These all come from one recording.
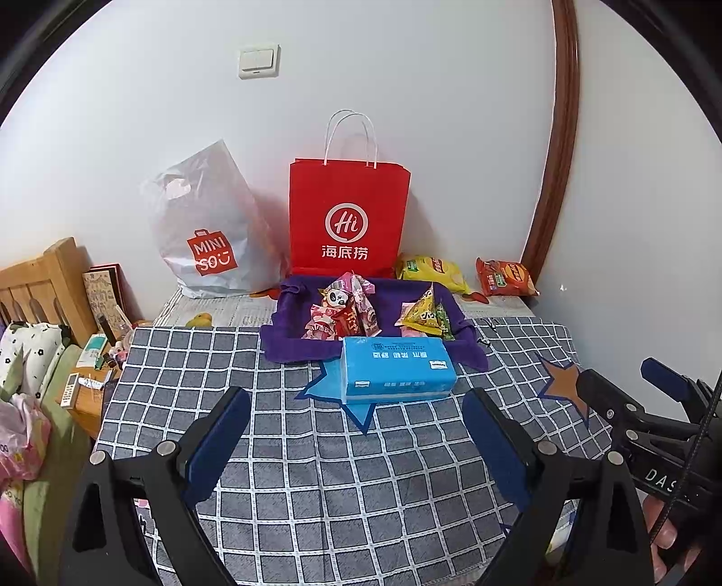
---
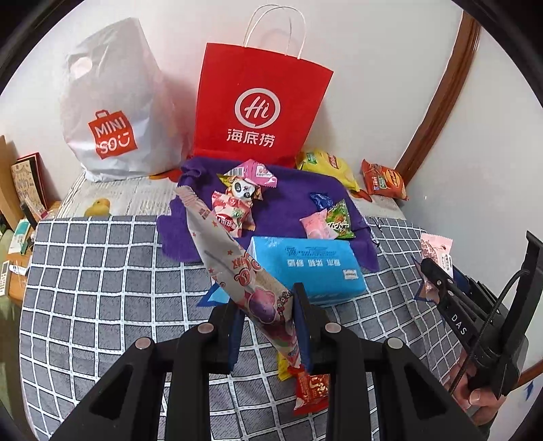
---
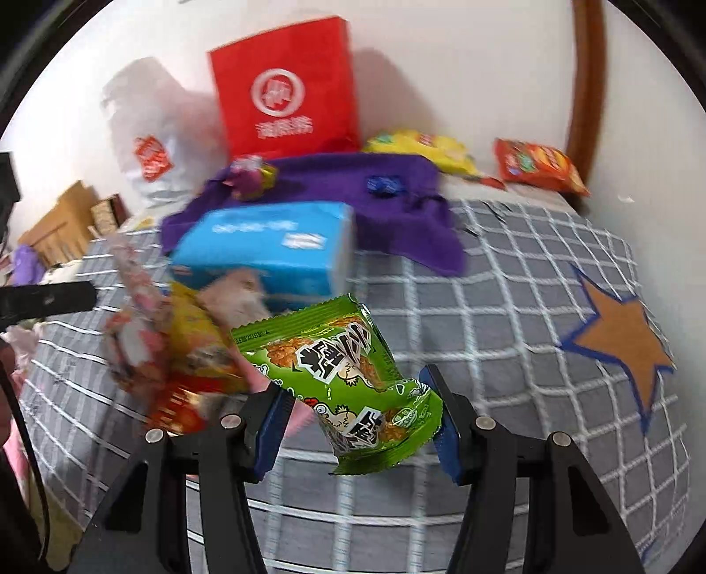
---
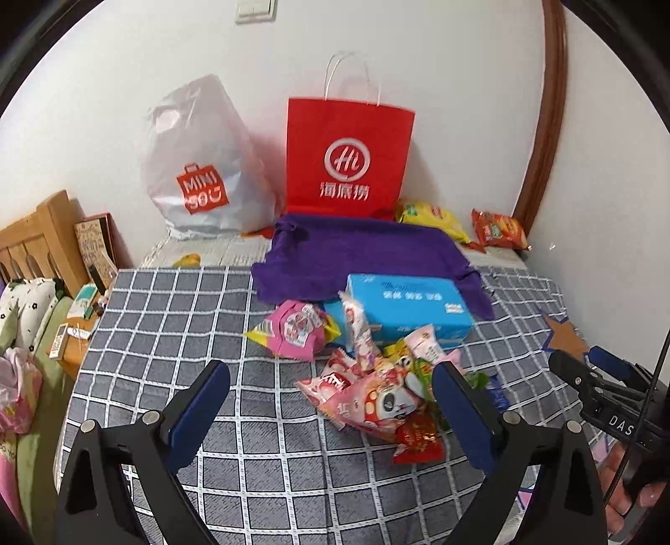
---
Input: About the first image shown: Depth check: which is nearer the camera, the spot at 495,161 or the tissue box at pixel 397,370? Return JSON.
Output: {"answer": "tissue box at pixel 397,370"}
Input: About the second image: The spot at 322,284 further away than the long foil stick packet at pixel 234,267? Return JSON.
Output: {"answer": true}
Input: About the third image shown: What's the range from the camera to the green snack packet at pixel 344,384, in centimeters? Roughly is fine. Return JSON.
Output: {"answer_cm": 9}
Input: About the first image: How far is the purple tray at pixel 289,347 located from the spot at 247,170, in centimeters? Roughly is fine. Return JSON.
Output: {"answer_cm": 42}
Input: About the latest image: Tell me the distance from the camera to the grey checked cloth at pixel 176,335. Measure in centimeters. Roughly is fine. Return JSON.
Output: {"answer_cm": 29}
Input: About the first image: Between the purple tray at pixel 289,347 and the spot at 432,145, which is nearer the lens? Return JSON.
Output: {"answer": "purple tray at pixel 289,347"}
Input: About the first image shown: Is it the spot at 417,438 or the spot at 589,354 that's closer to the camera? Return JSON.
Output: {"answer": "spot at 417,438"}
